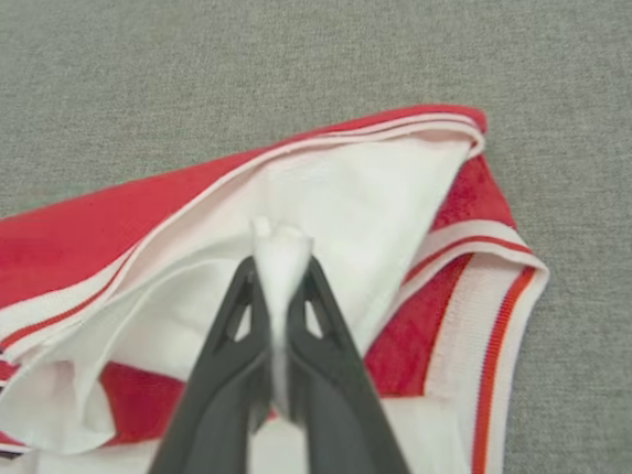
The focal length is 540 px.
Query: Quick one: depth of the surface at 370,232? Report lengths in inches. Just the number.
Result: 5.2
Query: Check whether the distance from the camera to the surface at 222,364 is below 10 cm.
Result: Yes
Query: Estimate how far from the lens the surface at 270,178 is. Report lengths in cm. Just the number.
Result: 14.5
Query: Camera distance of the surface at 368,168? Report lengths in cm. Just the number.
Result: 14.0
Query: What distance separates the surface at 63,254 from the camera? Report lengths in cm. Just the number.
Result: 16.9
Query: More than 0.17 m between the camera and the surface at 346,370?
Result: No
